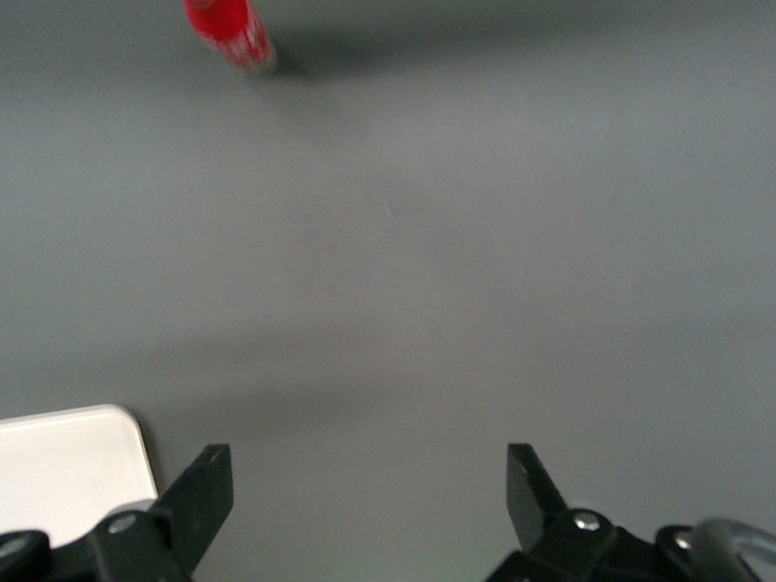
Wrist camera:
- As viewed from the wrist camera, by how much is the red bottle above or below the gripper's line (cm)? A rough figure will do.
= 24 up
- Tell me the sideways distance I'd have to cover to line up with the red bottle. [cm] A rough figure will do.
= 12 left
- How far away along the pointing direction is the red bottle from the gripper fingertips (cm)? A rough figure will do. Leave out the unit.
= 25
